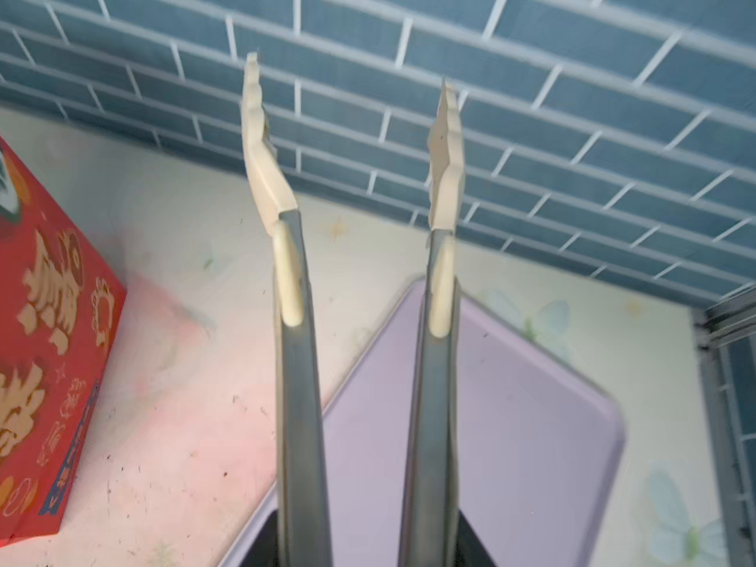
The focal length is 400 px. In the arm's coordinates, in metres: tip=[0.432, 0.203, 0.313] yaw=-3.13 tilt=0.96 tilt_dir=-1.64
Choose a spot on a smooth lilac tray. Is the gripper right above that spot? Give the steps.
Smooth lilac tray: pixel (539, 421)
Going straight down, the gripper lands at: (314, 528)
Error right in the picture ≈ 0.229 m
Error up in the picture ≈ 0.092 m
Picture right, in the arm's axes = (cos(yaw), sin(yaw)) = (cos(-3.13), sin(-3.13)) = (-1.000, -0.012)
Picture up, in the arm's axes = (-sin(yaw), cos(yaw)) = (0.012, -1.000)
Move = error right × picture right + error up × picture up = 0.229 × (-1.000, -0.012) + 0.092 × (0.012, -1.000) = (-0.228, -0.095) m
Goal = tip + move = (0.432, 0.203) + (-0.228, -0.095) = (0.204, 0.108) m
Length of the move = √((-0.228)² + (-0.095)²) = 0.247 m
Lined up (within 0.02 m)? 0.247 ≥ 0.02, so no
